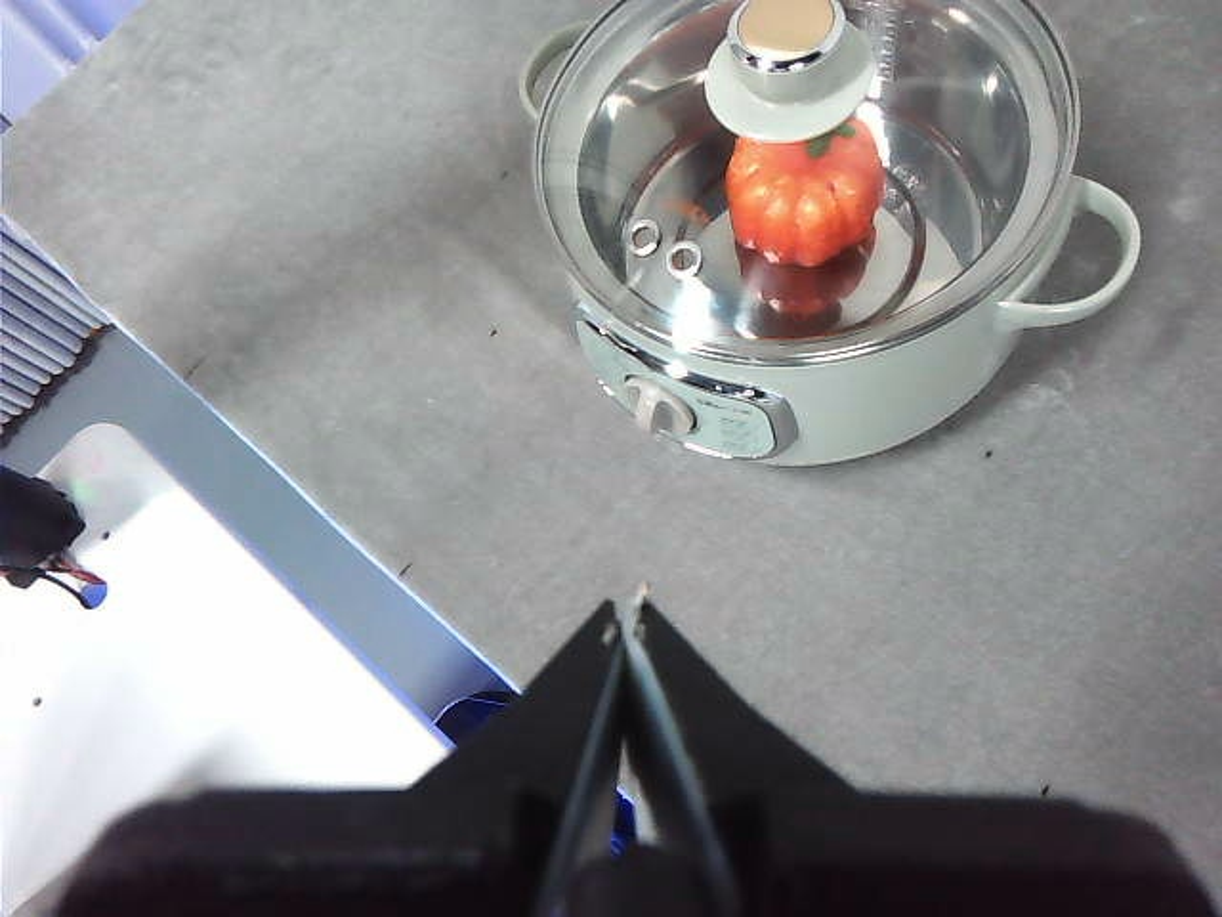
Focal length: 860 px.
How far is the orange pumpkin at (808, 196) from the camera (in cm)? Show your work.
True size ~ 7.5 cm
Endpoints: (730, 210), (883, 184)
Apparent size = sqrt((883 - 730)**2 + (210 - 184)**2) = 155 px
Depth = focal length * true size / apparent size = 860 * 7.5 / 155 = 41.6 cm
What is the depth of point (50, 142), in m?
0.693
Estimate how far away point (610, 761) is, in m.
0.109
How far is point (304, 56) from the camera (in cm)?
67.1
